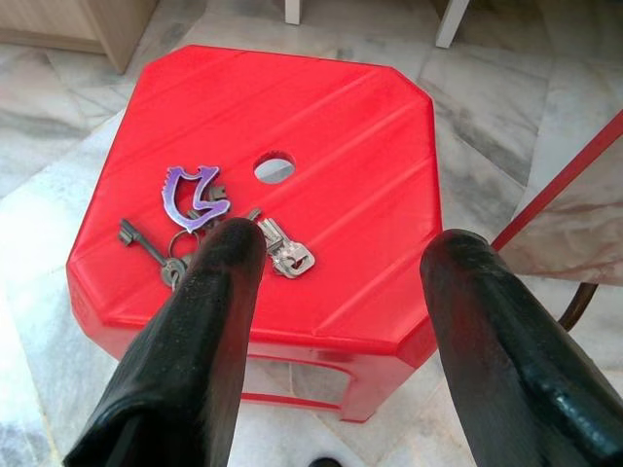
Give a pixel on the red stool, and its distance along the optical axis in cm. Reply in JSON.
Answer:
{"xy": [340, 125], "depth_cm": 33.4}

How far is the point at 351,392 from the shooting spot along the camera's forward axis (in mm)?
389

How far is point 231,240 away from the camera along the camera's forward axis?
9.0 cm

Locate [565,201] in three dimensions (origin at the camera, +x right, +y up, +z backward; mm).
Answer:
(237, 31, -368)

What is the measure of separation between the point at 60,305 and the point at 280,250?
0.613m

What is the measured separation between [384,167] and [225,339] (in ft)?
0.892

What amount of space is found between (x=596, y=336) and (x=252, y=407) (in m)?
0.638

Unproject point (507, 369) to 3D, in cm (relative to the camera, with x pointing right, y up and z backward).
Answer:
(3.1, -2.1, -6.2)

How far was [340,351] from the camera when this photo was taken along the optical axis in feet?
0.836

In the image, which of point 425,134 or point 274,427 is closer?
point 425,134

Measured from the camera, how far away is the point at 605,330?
732mm

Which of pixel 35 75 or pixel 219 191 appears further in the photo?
pixel 35 75

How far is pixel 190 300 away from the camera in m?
0.066

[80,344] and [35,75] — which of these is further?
[35,75]

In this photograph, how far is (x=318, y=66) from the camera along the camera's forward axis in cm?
36.4

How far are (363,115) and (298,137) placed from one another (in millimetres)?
62

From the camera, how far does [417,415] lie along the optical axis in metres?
0.648

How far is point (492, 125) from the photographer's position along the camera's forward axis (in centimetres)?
91.5
